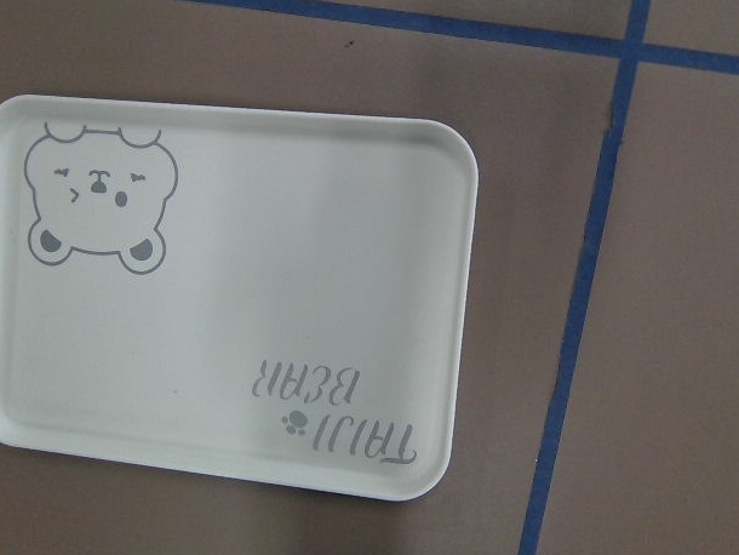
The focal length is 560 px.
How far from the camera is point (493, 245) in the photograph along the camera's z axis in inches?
12.87

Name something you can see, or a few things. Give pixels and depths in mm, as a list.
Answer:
- tray (286,284): 342 mm

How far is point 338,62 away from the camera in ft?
1.095

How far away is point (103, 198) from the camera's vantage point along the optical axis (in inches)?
13.91

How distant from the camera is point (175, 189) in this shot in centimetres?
34.8

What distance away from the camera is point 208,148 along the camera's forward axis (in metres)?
0.344

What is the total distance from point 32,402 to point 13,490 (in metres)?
0.064

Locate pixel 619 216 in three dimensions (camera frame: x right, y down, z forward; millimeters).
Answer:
(142, -35, 319)

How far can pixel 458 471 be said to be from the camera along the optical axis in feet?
1.102

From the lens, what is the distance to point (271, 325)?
0.345 m

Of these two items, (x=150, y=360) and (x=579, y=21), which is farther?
(x=150, y=360)

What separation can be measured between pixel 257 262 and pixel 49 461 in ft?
0.639

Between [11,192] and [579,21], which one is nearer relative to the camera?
[579,21]

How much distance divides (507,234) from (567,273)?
4.1 centimetres

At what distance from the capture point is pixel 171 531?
36.0cm

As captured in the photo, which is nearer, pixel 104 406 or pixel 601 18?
pixel 601 18

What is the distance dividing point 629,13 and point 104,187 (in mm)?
327

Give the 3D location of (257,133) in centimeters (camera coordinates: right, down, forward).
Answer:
(-6.8, -8.7, 33.9)
